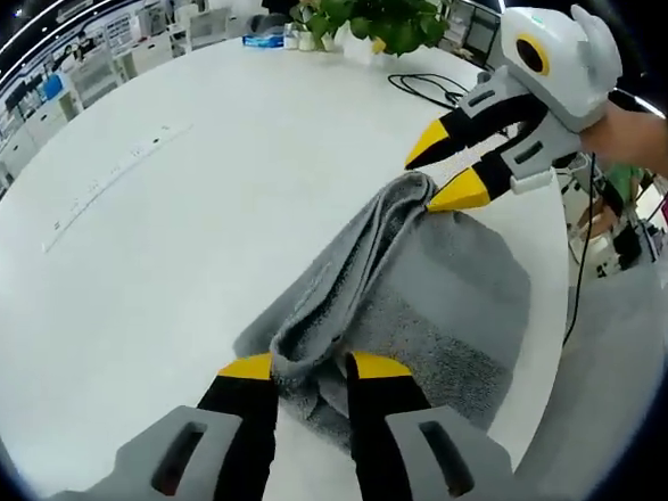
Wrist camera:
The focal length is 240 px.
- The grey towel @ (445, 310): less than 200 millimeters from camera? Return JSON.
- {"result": true}
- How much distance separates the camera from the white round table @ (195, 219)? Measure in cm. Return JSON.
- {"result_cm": 19.6}
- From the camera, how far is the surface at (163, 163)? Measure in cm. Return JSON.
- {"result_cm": 23.1}
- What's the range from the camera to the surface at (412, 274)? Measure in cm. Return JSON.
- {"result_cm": 16.7}
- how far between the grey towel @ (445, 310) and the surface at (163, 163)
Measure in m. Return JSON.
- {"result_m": 0.335}
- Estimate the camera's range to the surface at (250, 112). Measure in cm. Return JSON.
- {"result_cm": 29.8}
